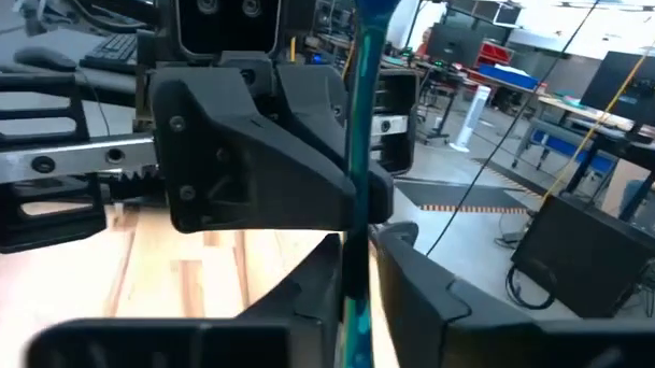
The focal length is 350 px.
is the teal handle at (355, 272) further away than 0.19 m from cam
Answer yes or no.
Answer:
No
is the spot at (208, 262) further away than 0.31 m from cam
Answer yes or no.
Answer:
Yes
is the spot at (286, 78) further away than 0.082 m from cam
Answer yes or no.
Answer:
Yes
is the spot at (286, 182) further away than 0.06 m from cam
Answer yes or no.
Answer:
Yes
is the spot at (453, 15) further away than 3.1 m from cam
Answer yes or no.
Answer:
Yes
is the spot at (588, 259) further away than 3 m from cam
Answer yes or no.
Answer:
No
